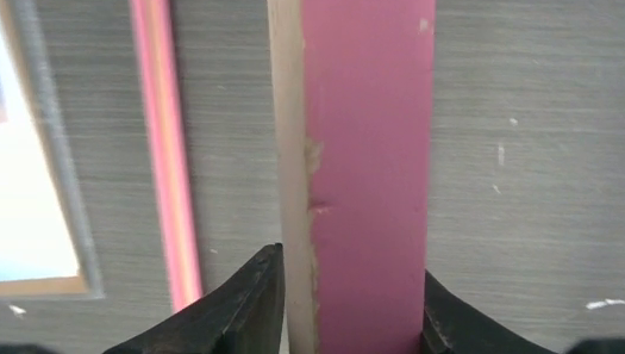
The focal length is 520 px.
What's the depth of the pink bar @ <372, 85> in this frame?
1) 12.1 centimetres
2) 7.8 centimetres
2

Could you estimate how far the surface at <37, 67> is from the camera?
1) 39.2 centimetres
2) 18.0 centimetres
1

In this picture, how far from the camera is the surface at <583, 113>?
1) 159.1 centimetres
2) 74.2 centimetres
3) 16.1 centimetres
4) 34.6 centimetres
4

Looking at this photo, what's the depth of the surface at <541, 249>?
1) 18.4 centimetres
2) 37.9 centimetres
2

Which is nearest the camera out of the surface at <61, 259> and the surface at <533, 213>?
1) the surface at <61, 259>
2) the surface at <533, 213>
2

